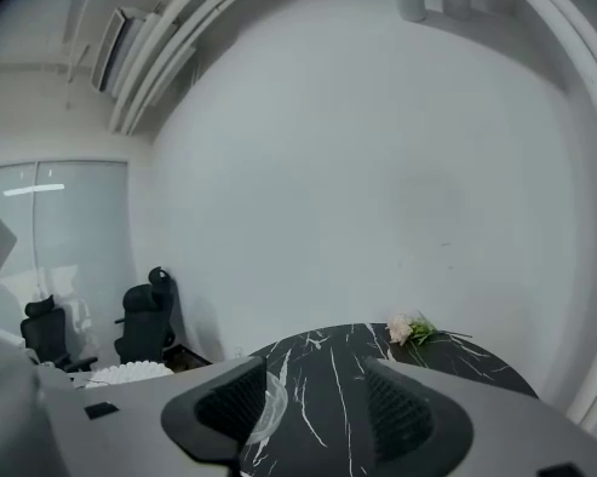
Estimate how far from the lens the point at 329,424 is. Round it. 25 centimetres
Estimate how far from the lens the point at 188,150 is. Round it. 142 centimetres
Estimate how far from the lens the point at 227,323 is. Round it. 124 centimetres
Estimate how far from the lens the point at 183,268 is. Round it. 156 centimetres
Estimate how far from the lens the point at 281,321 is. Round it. 93 centimetres
